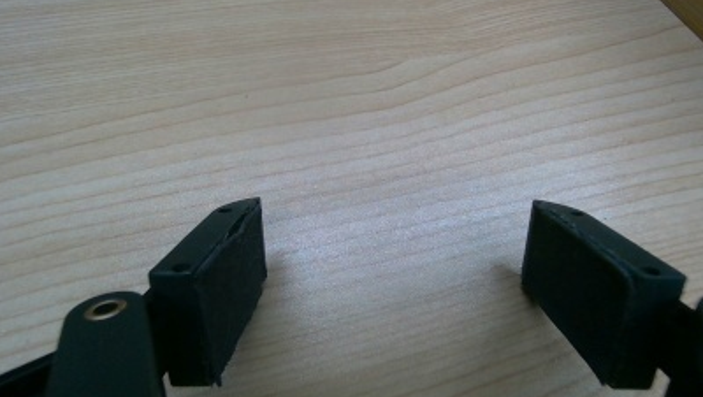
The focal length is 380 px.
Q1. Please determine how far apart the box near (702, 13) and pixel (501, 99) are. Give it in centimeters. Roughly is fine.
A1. 9 cm

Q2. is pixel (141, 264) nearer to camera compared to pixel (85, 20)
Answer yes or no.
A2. yes

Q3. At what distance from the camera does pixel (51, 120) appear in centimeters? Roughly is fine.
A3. 14 cm

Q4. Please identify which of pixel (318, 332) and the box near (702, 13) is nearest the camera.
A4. pixel (318, 332)

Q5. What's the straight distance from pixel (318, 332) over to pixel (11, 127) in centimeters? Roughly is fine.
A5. 13 cm

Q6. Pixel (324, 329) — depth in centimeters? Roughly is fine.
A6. 10 cm

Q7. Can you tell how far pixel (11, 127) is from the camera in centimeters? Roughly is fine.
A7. 14 cm

